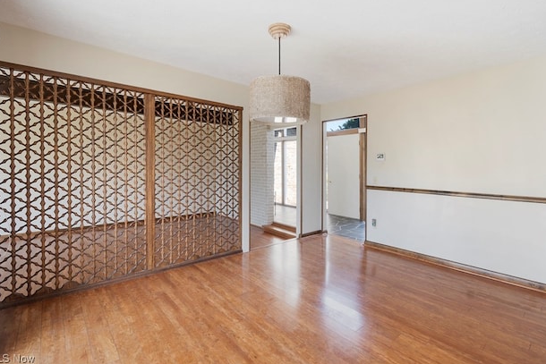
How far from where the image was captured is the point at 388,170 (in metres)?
4.28

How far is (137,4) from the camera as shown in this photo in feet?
6.76

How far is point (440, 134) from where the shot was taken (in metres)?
3.68

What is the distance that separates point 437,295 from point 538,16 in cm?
255

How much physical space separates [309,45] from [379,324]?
8.49ft

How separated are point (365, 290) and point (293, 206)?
4963 mm

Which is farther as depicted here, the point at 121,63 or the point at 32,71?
the point at 121,63

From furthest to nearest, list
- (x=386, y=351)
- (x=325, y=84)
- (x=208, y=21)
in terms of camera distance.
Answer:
(x=325, y=84) → (x=208, y=21) → (x=386, y=351)

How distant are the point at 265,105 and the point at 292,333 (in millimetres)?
1744

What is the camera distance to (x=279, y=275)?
3.26 m

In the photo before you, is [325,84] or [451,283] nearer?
[451,283]

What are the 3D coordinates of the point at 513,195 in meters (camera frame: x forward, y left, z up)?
(3.13, -2.71, -0.15)

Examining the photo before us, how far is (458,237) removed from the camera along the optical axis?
355 cm

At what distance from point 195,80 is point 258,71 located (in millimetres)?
836

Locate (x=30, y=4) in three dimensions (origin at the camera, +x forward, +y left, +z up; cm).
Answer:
(207, 184, 135)

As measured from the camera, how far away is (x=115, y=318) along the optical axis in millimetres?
2286

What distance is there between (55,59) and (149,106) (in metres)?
0.91

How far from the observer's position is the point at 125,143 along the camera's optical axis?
9.08 feet

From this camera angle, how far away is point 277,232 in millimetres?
5307

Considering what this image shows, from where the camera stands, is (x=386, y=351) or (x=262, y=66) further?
(x=262, y=66)

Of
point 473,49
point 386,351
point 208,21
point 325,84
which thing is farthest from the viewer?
point 325,84

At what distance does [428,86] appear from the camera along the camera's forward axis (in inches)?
148

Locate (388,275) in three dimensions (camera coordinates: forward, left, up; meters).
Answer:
(3.28, -1.37, -1.11)
